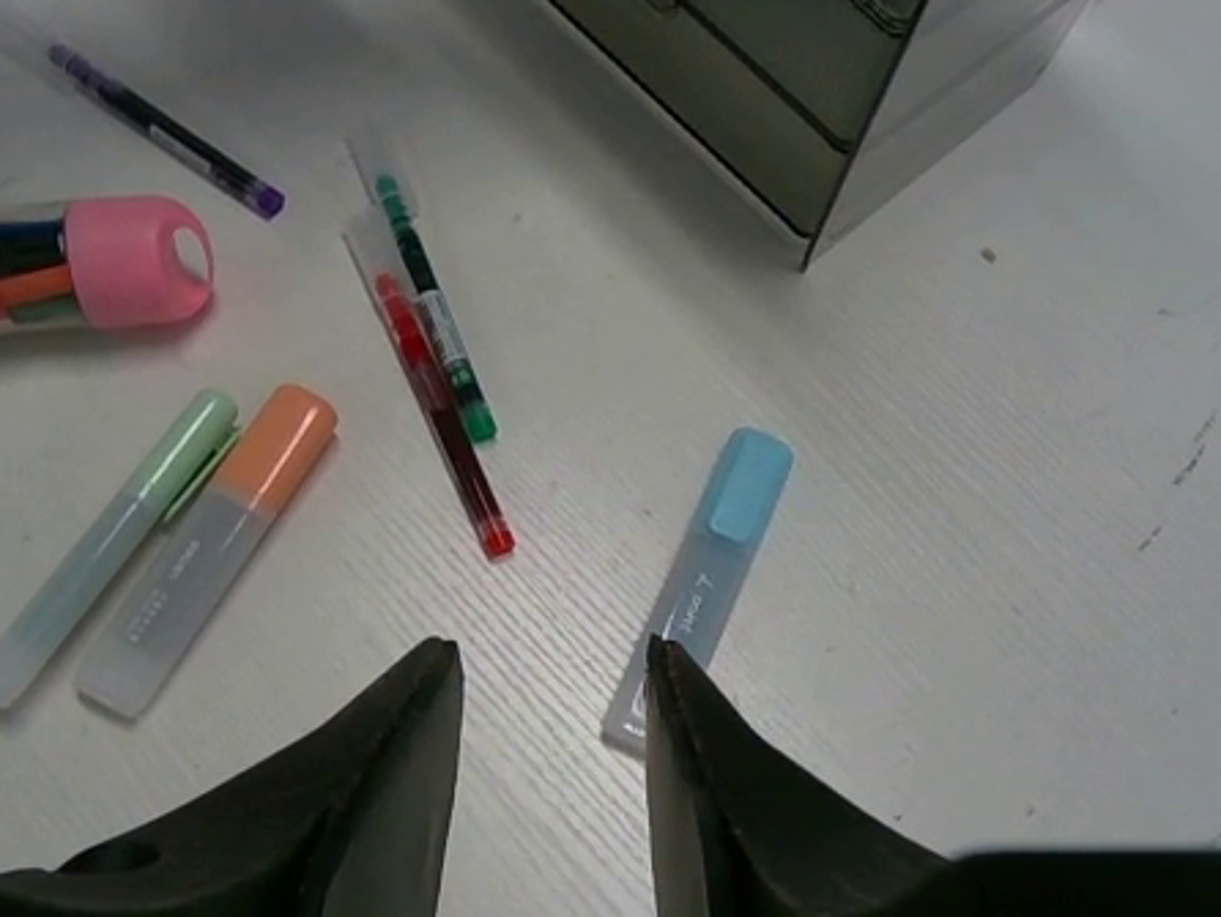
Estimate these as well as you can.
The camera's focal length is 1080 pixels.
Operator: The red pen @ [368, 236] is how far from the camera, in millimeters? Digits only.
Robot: 395
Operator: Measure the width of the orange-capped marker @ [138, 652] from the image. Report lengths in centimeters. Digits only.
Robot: 2.3
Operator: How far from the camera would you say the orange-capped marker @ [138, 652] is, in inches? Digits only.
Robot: 12.9
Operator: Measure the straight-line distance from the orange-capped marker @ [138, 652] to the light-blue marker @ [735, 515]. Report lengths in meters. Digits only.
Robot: 0.193
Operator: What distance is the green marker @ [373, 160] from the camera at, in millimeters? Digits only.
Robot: 407
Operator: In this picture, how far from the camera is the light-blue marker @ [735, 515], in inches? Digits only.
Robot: 14.0
